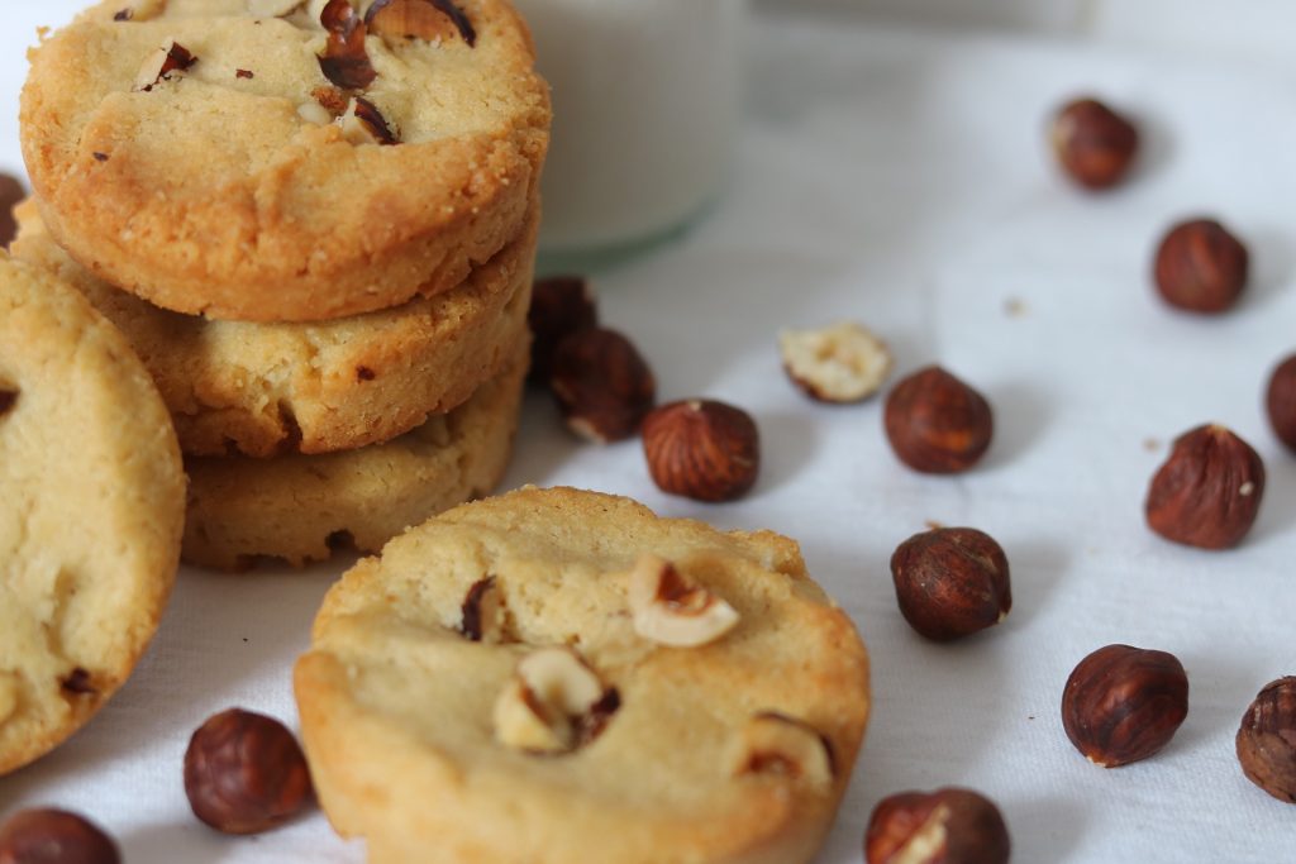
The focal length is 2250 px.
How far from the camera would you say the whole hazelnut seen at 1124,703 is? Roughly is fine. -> 10 in
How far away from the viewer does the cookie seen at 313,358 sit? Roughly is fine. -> 10 in
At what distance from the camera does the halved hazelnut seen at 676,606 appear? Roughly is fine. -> 10 in
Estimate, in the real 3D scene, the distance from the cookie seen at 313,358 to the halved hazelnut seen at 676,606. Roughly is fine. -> 2 in
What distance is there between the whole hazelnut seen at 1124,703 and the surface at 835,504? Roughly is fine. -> 2 in
